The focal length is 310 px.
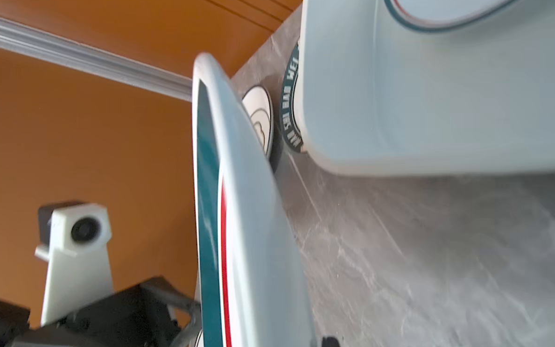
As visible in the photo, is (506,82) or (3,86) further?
(3,86)

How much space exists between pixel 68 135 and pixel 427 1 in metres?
0.77

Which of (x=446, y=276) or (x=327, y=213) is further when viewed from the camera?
(x=327, y=213)

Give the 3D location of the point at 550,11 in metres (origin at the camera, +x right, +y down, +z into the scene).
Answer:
(0.168, -0.093, 0.179)

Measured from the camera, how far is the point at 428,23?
9.17 inches

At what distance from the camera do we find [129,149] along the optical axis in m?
0.80

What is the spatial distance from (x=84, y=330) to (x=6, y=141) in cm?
63.7

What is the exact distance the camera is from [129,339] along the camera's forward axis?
265 mm

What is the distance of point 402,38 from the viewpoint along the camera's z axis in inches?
10.94

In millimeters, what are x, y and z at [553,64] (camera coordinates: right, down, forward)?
(165, -61, 173)

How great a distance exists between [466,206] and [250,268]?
0.650ft

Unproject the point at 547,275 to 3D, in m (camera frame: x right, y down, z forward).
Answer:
(0.155, 0.054, 0.166)

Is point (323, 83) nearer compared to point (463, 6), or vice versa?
point (463, 6)

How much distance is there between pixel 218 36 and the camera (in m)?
0.66

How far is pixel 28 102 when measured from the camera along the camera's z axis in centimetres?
72.3

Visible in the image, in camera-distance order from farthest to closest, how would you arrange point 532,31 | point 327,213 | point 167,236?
point 167,236, point 327,213, point 532,31

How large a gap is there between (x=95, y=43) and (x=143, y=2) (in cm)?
23.0

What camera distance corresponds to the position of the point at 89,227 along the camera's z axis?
0.876ft

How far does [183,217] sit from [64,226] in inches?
23.78

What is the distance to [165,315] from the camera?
10.61 inches

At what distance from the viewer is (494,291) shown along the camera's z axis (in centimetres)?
19.0

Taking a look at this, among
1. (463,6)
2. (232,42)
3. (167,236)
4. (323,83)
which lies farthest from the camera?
(167,236)

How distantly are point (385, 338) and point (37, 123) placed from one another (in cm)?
79.7
